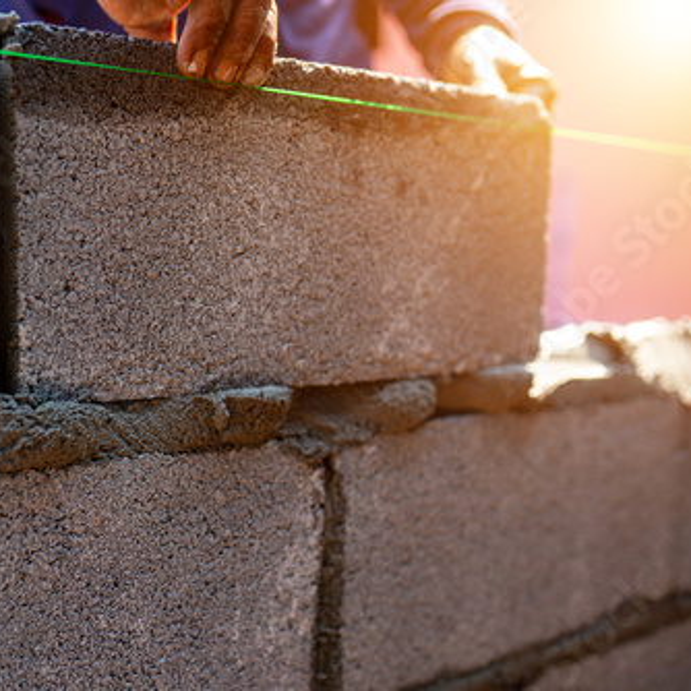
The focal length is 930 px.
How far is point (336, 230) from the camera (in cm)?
62.2
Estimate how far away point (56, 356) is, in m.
0.531
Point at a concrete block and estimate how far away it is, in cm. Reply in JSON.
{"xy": [265, 224], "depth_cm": 59.3}
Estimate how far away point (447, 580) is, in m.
0.733
